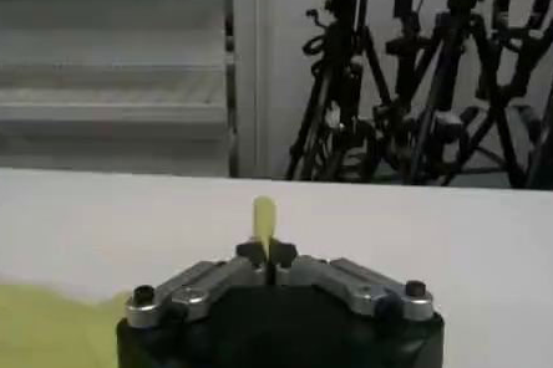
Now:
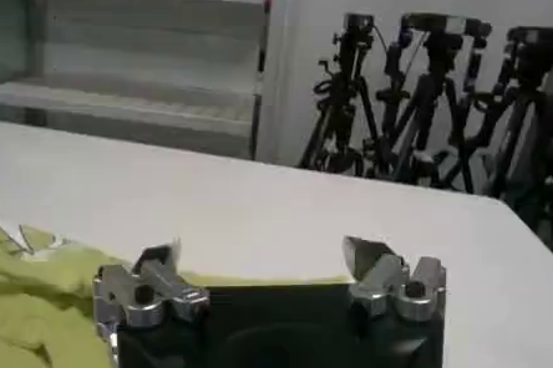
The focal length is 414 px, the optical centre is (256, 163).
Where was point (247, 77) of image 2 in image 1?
[216, 44]
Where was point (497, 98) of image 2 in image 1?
[533, 33]
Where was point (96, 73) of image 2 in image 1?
[32, 63]
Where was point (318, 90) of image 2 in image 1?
[309, 49]
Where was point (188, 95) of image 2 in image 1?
[147, 75]
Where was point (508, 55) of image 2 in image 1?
out of view
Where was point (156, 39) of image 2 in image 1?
[98, 10]
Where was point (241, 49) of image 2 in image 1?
[205, 8]
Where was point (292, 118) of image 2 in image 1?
[279, 88]
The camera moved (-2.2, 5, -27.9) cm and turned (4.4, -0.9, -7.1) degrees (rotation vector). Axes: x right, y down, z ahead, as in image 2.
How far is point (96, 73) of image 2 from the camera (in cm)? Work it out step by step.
Same point in image 1: (32, 63)
Lens distortion: small
With the camera's turn undone = (32, 63) rotated by (-4.4, 0.9, 7.1) degrees = (56, 71)
Disparity in x = 56 - 96 = -40 px
Pixels from centre = 56 - 256 = -200 px
Depth = (focal length · move right - pixels from centre · move ahead) / disparity = (414 · (-2.2) - (-200) · (-27.9)) / (-40) = (-910.8 - 5580) / (-40) = -6490.8 / (-40) = 162.3 cm
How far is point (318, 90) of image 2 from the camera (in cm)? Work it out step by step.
Same point in image 1: (309, 49)
Lens distortion: small
With the camera's turn undone = (309, 49) rotated by (-4.4, 0.9, 7.1) degrees = (326, 90)
Disparity in x = 326 - 318 = 8 px, too small to triangulate
Depth by eye ≈ 141.8 cm
